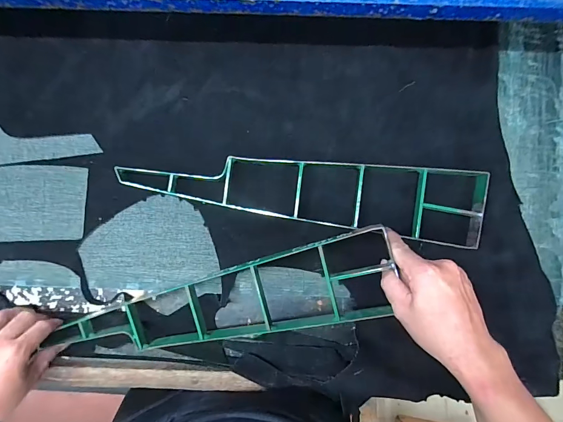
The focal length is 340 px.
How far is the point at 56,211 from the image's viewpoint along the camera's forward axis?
1.609 feet

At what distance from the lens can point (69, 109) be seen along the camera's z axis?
0.500 meters

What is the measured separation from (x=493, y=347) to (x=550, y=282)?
23.1 centimetres

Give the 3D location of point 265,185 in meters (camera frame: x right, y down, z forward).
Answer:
(-0.023, -0.034, 0.482)

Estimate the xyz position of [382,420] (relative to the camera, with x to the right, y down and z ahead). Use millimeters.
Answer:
(443, 920, 1416)

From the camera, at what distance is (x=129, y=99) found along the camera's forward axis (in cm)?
49.4

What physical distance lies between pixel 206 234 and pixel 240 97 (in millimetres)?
194

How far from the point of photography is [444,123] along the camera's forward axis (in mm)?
471

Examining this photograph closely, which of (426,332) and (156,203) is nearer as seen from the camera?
(426,332)

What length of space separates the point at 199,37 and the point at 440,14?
313 mm

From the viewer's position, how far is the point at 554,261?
1.520 feet

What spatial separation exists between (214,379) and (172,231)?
217 mm

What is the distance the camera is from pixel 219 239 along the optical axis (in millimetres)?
481

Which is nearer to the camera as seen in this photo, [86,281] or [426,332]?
[426,332]

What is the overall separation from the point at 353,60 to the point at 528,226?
1.106ft

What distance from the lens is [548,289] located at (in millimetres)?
463

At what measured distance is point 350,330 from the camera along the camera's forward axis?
0.482m

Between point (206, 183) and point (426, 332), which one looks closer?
point (426, 332)

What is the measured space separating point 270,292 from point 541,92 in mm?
471

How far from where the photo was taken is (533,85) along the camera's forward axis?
1.569ft

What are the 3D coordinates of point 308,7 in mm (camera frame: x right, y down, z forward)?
(30, -219, 383)
